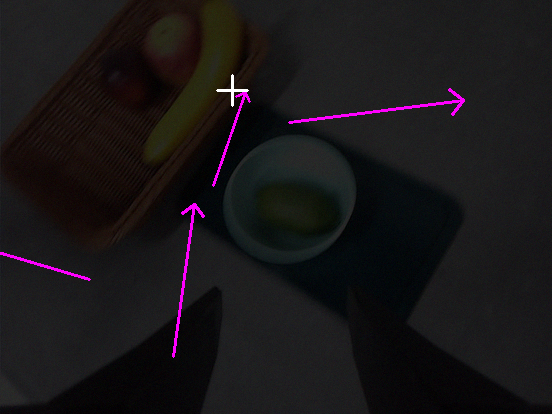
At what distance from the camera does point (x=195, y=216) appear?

42.3 cm

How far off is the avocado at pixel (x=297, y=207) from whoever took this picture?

35.1 cm

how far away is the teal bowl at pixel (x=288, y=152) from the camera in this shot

37.6 cm

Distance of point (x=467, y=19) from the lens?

44.3 cm

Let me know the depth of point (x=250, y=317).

38.4 cm

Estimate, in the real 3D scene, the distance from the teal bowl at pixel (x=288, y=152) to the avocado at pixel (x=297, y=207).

6.0 cm

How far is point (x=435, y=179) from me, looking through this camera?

39.5 cm

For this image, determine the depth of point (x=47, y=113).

43.5 cm

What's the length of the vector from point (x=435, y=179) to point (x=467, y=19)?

20.0 cm

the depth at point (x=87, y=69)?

44.4 cm

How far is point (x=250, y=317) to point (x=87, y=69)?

33.2 cm

